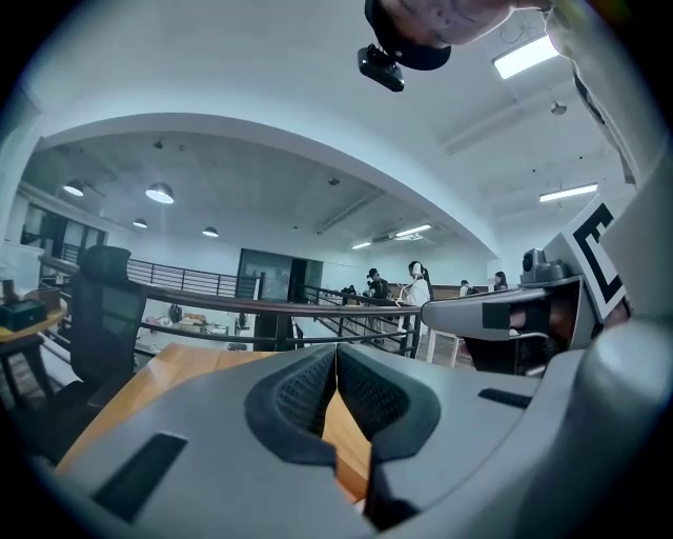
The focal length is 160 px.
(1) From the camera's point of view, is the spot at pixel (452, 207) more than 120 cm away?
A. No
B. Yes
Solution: B
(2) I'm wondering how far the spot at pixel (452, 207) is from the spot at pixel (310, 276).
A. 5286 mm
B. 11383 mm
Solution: A
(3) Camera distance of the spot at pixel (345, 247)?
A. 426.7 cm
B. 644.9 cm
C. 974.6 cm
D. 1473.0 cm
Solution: B
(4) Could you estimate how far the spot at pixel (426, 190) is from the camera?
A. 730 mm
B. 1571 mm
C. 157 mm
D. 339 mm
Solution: B
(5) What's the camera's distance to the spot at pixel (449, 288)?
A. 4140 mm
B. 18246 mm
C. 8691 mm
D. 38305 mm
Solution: A
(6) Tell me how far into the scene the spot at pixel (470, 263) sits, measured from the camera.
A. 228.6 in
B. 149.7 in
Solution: B
